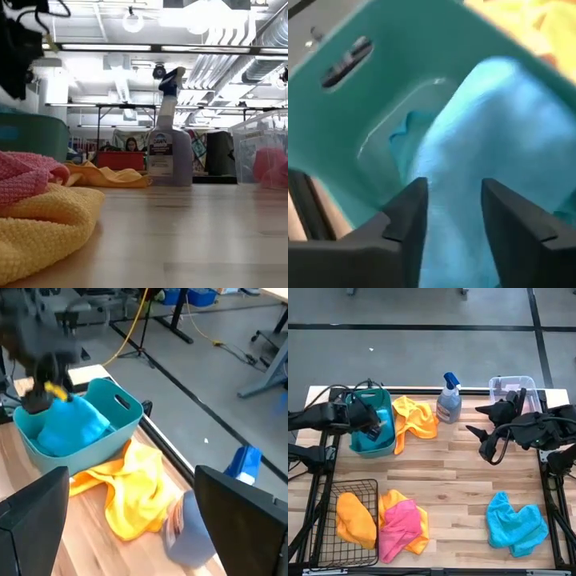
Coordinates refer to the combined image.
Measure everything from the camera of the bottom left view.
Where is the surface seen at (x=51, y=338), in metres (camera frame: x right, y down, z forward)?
(-0.132, -0.134, 0.357)

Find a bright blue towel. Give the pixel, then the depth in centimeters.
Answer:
(67, 425), 56.4 centimeters

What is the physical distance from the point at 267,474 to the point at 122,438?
168.8 cm

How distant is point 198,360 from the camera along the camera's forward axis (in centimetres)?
303.1

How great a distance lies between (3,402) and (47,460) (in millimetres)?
311

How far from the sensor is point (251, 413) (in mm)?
2488

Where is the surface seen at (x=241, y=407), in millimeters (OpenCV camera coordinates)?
(875, -223, 2523)

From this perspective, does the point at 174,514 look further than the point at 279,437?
No

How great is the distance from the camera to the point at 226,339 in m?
3.556

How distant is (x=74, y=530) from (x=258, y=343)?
149.23 inches

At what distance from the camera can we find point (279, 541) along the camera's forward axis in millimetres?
65

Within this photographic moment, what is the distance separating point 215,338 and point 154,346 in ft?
3.080

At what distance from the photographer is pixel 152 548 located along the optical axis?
0.520 metres

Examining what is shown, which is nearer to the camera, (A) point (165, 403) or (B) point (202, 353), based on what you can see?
(A) point (165, 403)

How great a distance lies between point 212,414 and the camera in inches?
93.13

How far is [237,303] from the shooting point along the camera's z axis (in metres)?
4.753

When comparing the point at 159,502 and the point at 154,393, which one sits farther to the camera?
the point at 154,393

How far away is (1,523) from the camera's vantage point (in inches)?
2.26
